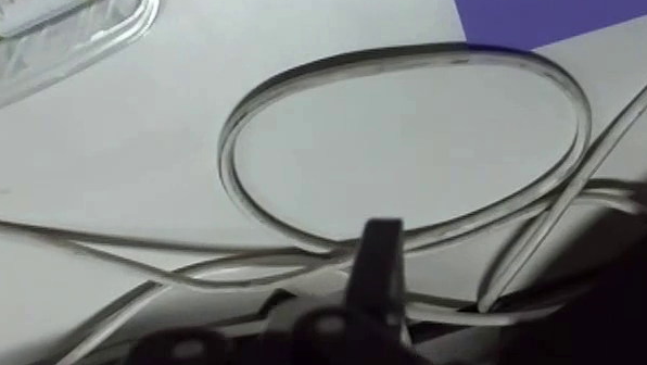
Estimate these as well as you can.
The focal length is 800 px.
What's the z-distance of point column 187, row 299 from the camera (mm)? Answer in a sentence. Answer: The distance from the camera to point column 187, row 299 is 557 mm.
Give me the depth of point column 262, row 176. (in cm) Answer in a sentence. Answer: Seen from the camera, point column 262, row 176 lies at a depth of 50.3 cm.
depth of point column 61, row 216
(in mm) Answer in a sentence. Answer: In camera coordinates, point column 61, row 216 has a depth of 526 mm.
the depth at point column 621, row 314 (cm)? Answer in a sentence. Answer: The z-distance from the camera to point column 621, row 314 is 46.3 cm.
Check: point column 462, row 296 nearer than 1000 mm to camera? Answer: yes
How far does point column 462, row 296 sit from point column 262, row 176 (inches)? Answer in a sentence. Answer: The distance separating point column 262, row 176 and point column 462, row 296 is roughly 6.5 in.
